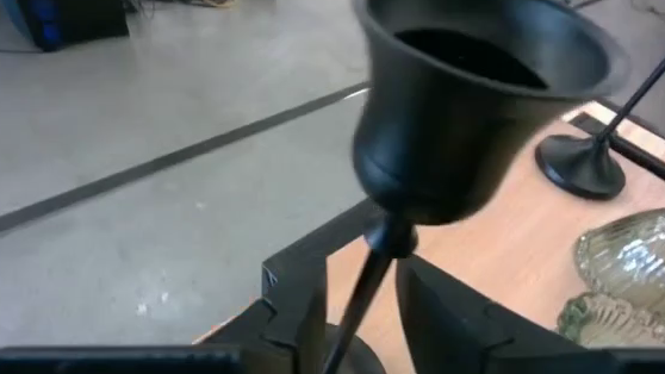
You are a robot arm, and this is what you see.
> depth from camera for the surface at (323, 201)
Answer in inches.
62.8 inches
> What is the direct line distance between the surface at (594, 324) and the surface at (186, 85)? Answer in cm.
217.9 centimeters
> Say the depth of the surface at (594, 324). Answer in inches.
4.4 inches
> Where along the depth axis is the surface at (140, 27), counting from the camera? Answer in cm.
237.1 centimeters
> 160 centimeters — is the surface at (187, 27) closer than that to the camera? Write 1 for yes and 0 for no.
0
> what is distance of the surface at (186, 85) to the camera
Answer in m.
2.036 meters
